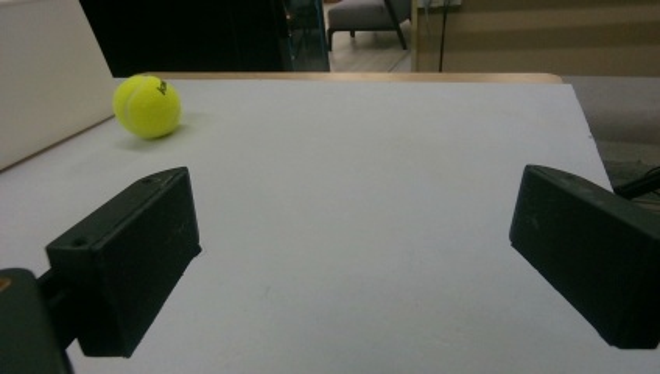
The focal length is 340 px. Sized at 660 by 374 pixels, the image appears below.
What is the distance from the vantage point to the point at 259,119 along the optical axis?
38.3cm

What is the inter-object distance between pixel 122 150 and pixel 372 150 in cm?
27.2

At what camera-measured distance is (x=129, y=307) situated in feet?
0.21

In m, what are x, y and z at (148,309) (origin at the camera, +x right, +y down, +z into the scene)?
(-0.038, 0.025, 0.070)

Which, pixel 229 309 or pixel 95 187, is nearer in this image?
pixel 229 309

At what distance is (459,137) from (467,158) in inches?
1.35

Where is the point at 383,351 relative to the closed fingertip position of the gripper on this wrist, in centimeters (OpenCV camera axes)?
(1.5, 6.4, 3.7)

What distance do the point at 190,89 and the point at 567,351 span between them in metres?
0.55

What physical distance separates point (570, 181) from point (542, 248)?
0.057 ft

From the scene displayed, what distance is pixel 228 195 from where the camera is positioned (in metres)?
0.26

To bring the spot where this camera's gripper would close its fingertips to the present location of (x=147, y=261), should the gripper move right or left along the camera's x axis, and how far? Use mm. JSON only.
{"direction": "left", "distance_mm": 47}

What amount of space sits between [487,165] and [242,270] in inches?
7.54

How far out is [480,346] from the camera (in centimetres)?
14.6

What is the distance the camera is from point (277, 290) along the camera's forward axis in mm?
184

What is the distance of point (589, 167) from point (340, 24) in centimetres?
251.8

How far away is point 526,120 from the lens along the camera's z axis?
0.996ft

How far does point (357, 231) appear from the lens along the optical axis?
214mm

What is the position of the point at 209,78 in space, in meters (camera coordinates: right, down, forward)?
(-0.225, -0.206, 0.635)

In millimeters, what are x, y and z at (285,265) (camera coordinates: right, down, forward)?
(-25, 45, 197)

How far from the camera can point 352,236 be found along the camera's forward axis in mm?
211

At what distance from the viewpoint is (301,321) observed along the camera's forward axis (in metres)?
0.17

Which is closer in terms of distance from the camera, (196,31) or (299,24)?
(196,31)

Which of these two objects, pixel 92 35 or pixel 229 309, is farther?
pixel 92 35

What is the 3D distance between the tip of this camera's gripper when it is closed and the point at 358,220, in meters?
0.11

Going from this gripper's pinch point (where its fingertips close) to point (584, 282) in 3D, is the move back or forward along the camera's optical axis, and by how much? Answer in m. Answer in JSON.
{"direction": "back", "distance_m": 0.039}

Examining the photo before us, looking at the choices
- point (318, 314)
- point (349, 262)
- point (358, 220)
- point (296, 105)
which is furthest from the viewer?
point (296, 105)

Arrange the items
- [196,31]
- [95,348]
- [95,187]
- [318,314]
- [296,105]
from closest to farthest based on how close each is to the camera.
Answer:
[95,348] → [318,314] → [95,187] → [296,105] → [196,31]
